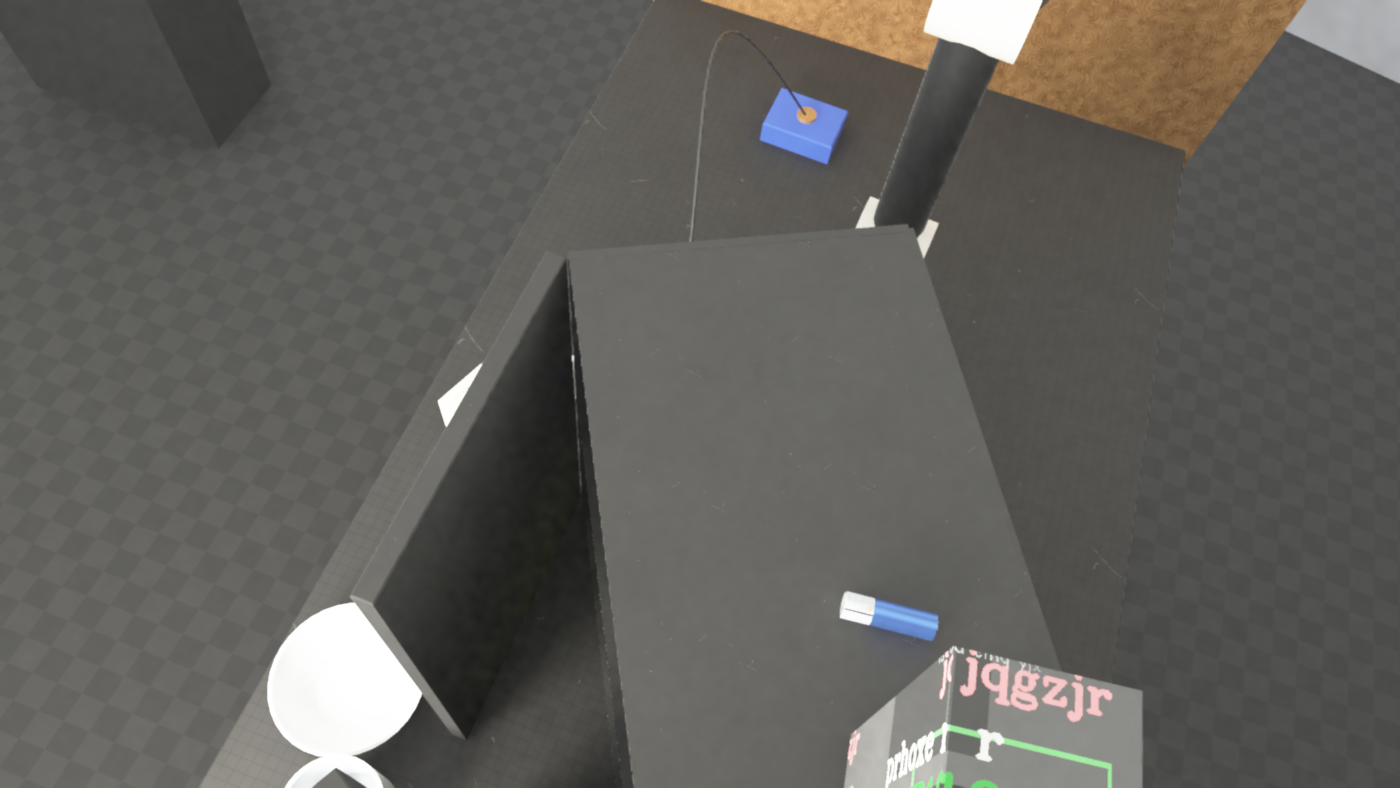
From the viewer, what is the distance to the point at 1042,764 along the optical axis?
0.333m

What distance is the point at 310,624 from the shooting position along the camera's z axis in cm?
85.7

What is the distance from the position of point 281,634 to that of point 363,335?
2.056 feet

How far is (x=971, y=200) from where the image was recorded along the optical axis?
1207mm

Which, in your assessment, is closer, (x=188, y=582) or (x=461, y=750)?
(x=461, y=750)

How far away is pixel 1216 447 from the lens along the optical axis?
2076 mm

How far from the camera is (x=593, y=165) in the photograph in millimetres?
1185

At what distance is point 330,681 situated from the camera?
2.845ft

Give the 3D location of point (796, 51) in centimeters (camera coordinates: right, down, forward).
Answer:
(12.8, -45.6, 131.0)

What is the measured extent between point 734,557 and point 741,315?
16.0 centimetres

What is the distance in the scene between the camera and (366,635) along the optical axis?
2.892 feet

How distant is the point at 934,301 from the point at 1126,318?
60.6 cm

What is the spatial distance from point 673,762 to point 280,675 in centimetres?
49.7

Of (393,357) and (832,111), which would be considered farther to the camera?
(393,357)

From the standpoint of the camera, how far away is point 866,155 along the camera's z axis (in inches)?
48.39

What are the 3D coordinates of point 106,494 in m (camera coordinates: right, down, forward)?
(-1.103, 0.187, 1.830)

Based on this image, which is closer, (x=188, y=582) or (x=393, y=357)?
(x=188, y=582)
